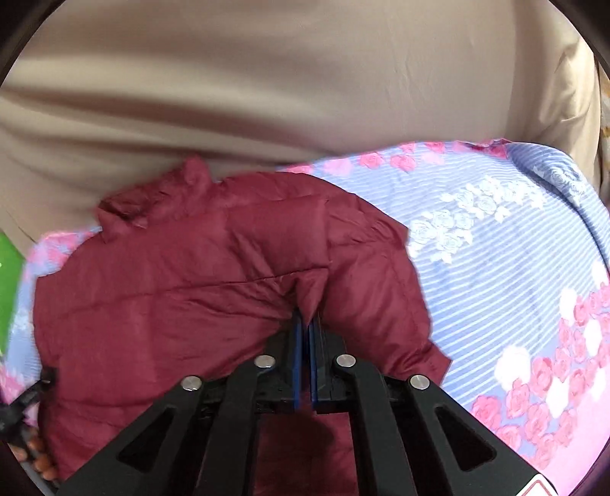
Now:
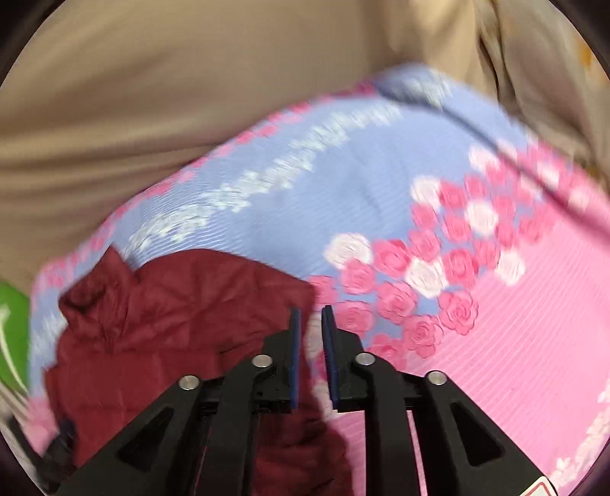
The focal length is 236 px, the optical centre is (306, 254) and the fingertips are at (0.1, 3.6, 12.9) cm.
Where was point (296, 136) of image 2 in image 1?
[444, 185]
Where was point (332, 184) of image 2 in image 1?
[500, 270]
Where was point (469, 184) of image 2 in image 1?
[591, 302]
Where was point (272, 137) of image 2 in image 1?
[411, 173]
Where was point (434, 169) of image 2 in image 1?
[574, 280]
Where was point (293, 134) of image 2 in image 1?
[438, 180]
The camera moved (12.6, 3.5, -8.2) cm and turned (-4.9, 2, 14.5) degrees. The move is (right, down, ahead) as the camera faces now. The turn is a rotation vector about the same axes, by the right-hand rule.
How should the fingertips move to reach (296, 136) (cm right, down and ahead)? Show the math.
In image 1: (444, 185)
Lens distortion: too large to triangulate
Depth by eye ≈ 28.4 cm
Right of the camera ≈ -1.3 cm
Down from the camera ≈ -15.7 cm
From the fingertips = (right, down, depth) - fingertips = (-1.3, -15.7, 28.4) - (0.1, 3.6, 12.9) = (-1.4, -19.3, 15.5) cm
If I closed now, would that point be between the fingertips? no
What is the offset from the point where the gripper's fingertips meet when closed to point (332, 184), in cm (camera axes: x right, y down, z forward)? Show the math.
In image 1: (500, 270)
Lens distortion: too large to triangulate
Depth by eye ≈ 22.9 cm
Right of the camera ≈ 2.6 cm
Down from the camera ≈ -7.1 cm
From the fingertips = (right, down, depth) - fingertips = (2.6, -7.1, 22.9) - (0.1, 3.6, 12.9) = (2.5, -10.7, 10.0) cm
If I closed now, would that point be between the fingertips? no
